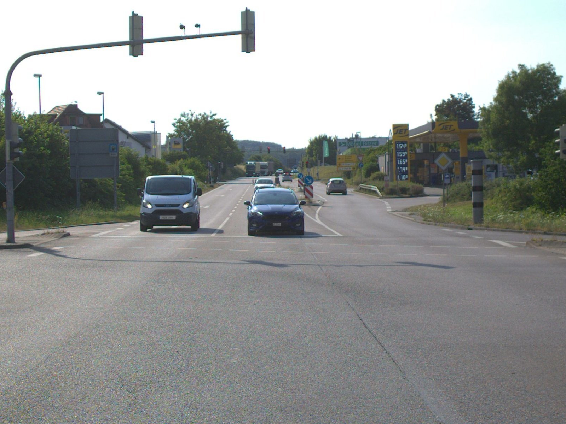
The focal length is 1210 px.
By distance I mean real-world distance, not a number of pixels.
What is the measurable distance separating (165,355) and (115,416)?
3.11 meters

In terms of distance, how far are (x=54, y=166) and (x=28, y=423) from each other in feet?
170

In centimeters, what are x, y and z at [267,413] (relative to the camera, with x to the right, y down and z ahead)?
(-11, 137, 831)

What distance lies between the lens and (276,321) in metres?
14.2

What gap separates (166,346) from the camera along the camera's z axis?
39.0ft

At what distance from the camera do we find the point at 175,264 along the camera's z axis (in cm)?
2460

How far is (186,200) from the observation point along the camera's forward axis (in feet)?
135

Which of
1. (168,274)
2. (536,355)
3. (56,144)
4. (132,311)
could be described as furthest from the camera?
(56,144)

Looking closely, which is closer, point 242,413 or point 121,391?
point 242,413

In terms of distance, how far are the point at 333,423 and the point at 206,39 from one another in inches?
1032

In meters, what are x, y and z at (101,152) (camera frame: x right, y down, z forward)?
(-9.20, -2.99, 61.34)

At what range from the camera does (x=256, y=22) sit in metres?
33.5

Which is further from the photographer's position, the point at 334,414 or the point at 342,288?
the point at 342,288

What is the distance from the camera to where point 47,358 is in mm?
11117

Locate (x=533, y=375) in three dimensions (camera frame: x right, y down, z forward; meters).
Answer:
(2.11, 1.36, 10.23)

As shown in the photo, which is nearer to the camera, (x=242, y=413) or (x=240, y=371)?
(x=242, y=413)

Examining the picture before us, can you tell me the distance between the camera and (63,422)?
7.98 meters

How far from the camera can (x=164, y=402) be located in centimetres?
877

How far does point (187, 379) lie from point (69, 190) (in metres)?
55.4

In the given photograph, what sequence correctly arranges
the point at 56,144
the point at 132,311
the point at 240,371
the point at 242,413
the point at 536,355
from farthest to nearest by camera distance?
the point at 56,144 → the point at 132,311 → the point at 536,355 → the point at 240,371 → the point at 242,413

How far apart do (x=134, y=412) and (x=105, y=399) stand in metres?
0.51

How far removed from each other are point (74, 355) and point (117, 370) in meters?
1.12

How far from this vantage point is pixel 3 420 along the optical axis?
26.5 feet
